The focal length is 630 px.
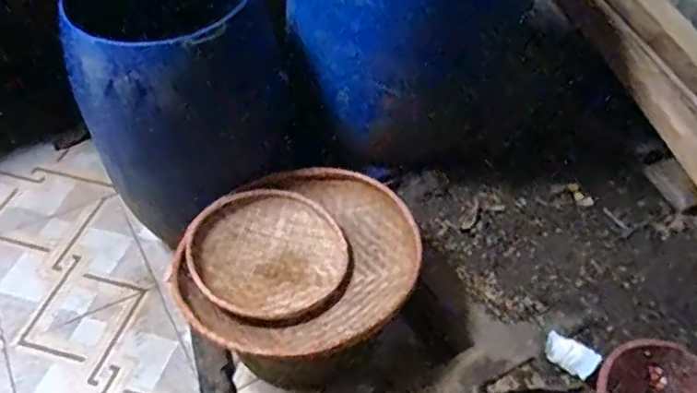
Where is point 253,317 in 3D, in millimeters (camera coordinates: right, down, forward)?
(-209, 268, 1380)

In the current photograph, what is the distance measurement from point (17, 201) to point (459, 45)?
148.8cm

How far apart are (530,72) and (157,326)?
1297 mm

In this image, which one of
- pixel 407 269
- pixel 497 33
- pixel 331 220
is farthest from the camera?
pixel 497 33

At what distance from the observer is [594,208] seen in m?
1.731

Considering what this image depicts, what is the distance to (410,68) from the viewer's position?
170.0cm

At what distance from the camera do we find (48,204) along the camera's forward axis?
80.52 inches

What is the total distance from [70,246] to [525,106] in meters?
1.447

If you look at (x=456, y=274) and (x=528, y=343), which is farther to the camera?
(x=456, y=274)

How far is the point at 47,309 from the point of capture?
1.736 meters

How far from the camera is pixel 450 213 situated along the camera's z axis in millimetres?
1751

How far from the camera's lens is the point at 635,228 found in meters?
1.714

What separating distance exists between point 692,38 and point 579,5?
1.241 ft

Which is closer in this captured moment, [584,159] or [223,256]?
[223,256]

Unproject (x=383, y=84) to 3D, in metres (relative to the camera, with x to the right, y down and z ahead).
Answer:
(0.094, -0.305, 1.703)

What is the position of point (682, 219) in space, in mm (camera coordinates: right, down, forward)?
(923, 62, 1727)

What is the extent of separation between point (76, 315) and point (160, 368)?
0.322 metres

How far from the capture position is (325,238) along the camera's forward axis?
1541mm

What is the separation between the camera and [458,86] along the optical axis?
1810 millimetres

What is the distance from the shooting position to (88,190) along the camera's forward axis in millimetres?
2090

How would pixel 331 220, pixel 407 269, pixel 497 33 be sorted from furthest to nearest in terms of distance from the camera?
pixel 497 33, pixel 331 220, pixel 407 269

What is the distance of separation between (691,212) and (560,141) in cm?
40.6
